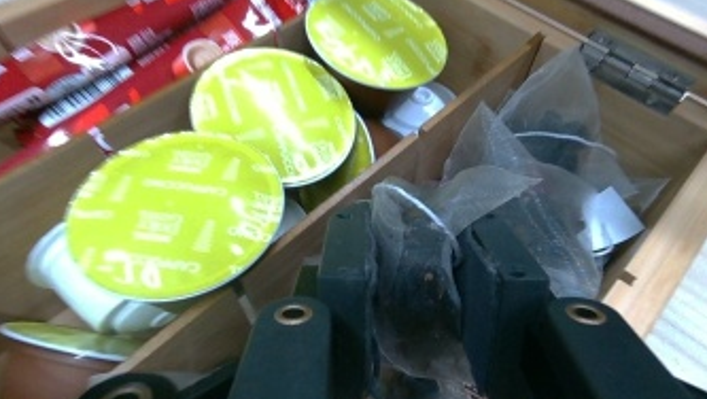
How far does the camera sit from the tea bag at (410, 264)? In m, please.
Roughly 0.088 m from the viewpoint.
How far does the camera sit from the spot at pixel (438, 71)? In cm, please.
16.7 cm.
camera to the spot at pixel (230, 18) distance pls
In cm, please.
I'd estimate 16.9 cm.
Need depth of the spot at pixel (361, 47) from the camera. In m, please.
It's 0.163 m away.
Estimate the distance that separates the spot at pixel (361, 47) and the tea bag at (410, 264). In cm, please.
It comes to 9.9 cm.
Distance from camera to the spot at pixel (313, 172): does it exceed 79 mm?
Yes
